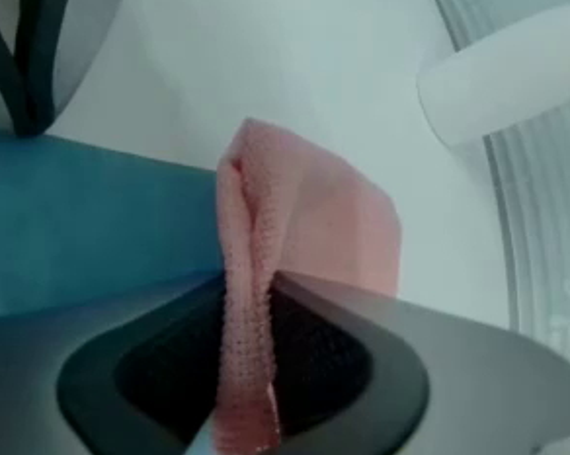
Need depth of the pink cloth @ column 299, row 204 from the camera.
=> It's about 12 centimeters away.
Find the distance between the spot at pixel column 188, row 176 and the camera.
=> Around 11 centimeters.
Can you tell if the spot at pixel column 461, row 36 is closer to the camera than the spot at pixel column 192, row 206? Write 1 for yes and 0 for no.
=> 0
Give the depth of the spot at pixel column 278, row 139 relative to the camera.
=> Close to 12 centimeters.
